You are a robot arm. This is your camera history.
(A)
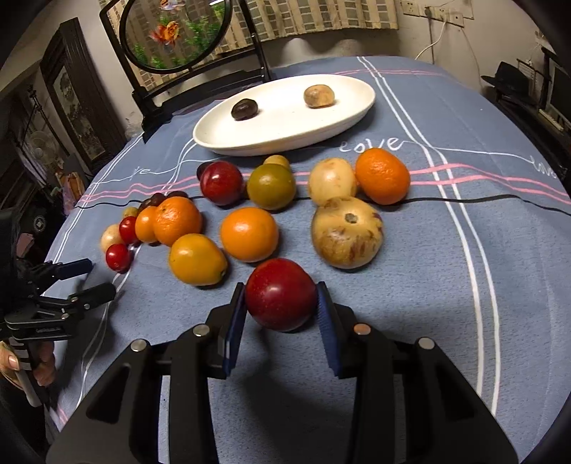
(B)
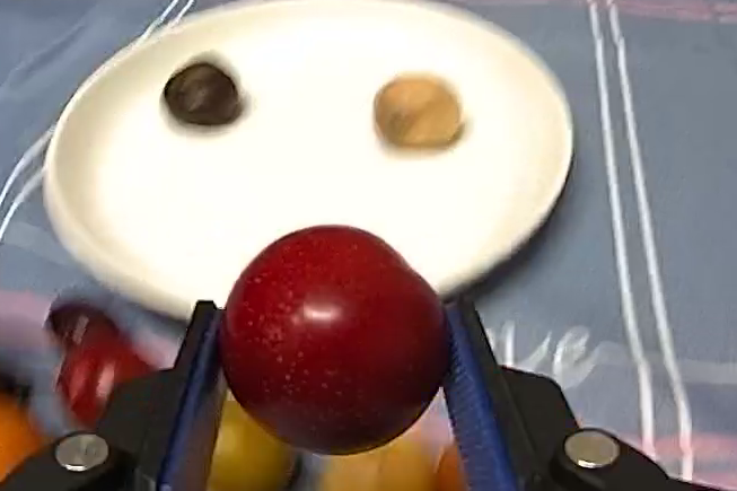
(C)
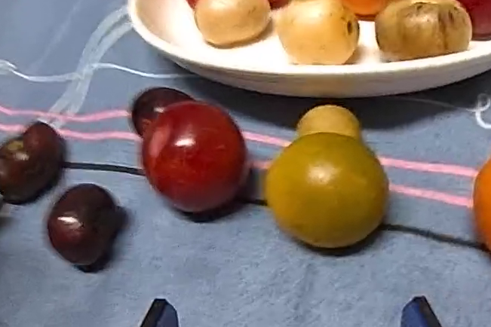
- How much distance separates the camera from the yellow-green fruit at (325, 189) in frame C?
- About 14.1 cm
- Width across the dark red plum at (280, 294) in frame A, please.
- About 3.5 cm
